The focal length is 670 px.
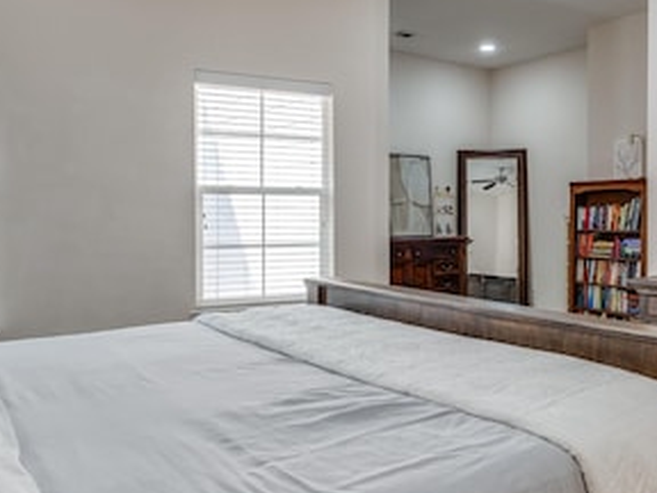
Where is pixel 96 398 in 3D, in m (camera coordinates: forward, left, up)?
(1.89, 0.58, -0.39)

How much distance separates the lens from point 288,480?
4.09 feet

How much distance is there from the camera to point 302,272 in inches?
182

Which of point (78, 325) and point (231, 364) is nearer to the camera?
point (231, 364)

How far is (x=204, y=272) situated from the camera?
14.2 ft

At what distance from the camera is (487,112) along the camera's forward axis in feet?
25.0

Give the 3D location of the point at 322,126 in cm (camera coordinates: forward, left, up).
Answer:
(458, 1, 82)

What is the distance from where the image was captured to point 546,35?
6172 millimetres

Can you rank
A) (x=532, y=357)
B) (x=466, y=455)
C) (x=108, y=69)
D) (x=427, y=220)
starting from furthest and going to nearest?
1. (x=427, y=220)
2. (x=108, y=69)
3. (x=532, y=357)
4. (x=466, y=455)

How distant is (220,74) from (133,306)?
1.47 metres

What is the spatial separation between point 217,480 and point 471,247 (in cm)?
635

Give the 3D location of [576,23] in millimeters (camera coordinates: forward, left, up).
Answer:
(5785, -2283, 2053)

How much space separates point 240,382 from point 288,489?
789mm

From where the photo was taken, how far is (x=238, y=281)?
4444 mm

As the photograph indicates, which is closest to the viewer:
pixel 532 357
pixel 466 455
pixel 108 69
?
pixel 466 455

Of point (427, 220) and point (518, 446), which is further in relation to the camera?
point (427, 220)

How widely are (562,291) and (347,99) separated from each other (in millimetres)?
3453

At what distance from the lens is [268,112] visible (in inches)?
175

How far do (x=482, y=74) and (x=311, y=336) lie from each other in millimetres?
5976

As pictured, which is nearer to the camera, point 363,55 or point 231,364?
point 231,364

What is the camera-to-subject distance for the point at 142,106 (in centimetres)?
401

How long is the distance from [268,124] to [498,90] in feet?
13.2

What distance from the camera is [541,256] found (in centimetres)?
691
